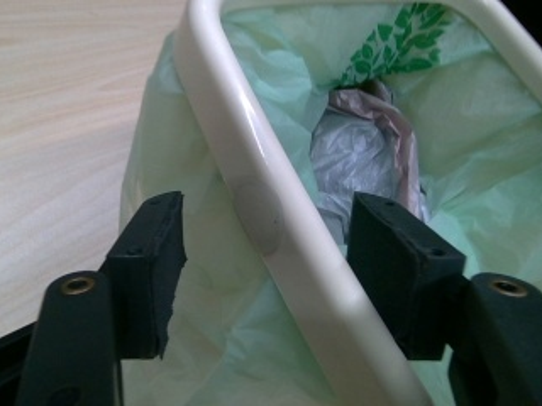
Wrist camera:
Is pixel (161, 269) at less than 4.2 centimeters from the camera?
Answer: nope
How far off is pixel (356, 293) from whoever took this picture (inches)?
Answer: 2.9 inches
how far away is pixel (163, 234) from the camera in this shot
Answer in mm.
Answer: 78 millimeters
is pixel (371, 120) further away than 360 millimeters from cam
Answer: nope
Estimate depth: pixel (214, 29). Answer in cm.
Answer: 8.7 centimeters
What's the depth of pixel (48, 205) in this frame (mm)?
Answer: 196 millimeters
